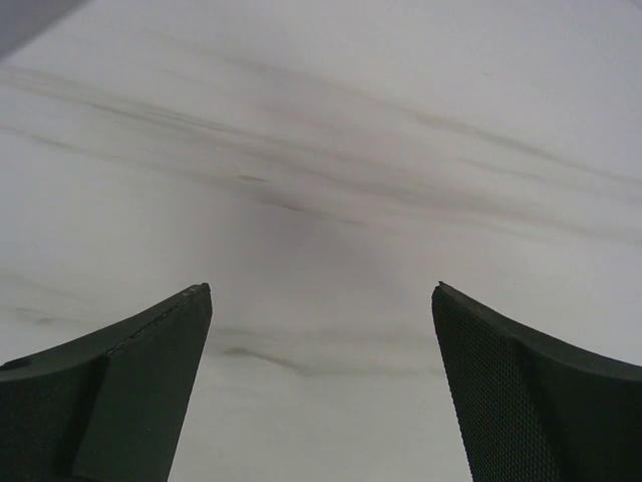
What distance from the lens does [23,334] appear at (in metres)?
0.202

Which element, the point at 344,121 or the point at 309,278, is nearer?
the point at 309,278

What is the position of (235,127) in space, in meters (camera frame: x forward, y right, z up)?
(0.263, -0.058, 0.078)

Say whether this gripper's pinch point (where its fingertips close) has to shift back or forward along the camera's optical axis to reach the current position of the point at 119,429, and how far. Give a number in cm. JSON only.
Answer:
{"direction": "back", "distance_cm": 6.3}

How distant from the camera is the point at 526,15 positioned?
1.197 feet

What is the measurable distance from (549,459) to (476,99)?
30.4 centimetres

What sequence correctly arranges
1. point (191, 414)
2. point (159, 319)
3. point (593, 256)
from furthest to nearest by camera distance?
point (593, 256) > point (191, 414) > point (159, 319)

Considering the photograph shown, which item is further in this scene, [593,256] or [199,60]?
[593,256]

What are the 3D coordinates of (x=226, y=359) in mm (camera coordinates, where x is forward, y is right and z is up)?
(220, -53, -66)

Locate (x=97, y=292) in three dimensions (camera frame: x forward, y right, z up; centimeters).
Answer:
(21.5, -12.3, -2.8)

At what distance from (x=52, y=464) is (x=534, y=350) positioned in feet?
0.315

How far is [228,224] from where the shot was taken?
0.798ft

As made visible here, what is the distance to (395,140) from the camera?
290mm

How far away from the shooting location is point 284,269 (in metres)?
0.243

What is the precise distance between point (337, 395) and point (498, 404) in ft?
0.481

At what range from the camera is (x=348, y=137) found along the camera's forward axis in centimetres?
28.1

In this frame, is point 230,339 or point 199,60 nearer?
point 230,339

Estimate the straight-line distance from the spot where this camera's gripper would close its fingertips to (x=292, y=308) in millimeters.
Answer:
91

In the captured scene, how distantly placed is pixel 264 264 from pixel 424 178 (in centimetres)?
13.3

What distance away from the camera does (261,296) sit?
0.235 m

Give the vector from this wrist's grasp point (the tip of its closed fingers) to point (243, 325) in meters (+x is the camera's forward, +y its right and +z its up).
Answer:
(0.078, -0.039, -0.030)

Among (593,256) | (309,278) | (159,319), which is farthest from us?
(593,256)

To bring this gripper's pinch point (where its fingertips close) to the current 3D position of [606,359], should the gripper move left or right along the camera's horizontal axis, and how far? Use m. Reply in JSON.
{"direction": "right", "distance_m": 0.064}

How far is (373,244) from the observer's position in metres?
0.262

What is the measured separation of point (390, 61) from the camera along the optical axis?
1.019 ft

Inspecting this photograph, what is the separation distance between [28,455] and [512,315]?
0.274m

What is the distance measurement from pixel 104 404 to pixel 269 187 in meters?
0.189
